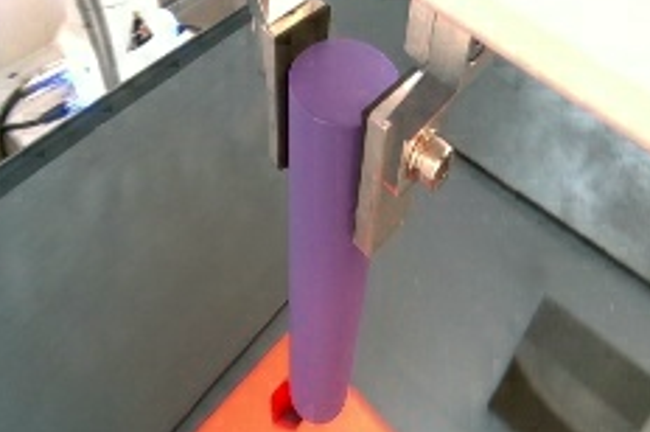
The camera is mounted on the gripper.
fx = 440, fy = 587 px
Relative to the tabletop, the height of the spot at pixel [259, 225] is 0.059 m.
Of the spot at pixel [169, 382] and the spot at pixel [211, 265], the spot at pixel [169, 382] is lower.
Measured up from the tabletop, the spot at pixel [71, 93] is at 0.058 m.
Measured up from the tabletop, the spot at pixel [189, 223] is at 0.091 m.
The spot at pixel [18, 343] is 0.102 m above the tabletop.
